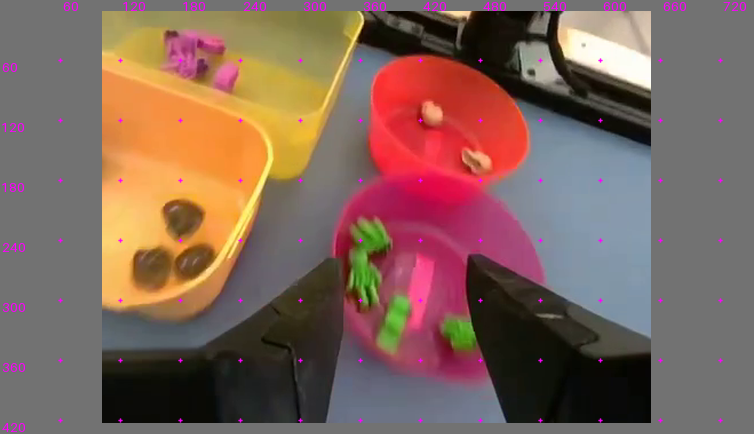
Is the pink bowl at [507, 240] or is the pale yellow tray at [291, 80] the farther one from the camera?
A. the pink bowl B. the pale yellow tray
B
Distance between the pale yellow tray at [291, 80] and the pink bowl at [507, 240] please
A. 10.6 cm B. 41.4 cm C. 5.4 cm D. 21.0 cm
D
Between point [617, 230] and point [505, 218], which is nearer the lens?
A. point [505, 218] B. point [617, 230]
A
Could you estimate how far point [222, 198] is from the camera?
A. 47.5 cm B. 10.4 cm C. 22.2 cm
C
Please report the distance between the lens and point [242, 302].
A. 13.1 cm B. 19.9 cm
B
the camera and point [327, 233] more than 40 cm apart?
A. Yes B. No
B
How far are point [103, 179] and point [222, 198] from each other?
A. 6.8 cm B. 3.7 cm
A
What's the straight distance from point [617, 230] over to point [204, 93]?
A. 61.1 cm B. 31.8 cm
B
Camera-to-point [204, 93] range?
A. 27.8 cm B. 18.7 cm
B
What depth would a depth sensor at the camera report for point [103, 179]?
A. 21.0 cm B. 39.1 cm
A
